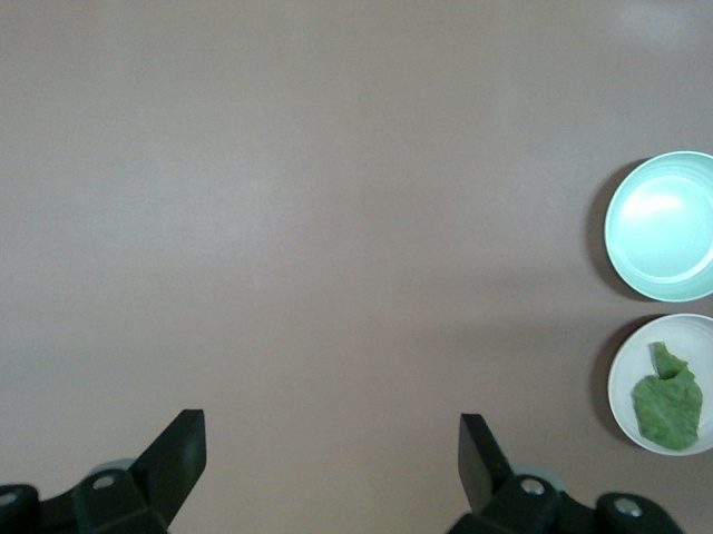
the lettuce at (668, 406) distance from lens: 595 mm.
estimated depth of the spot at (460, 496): 616 mm.
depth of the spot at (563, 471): 615 mm.
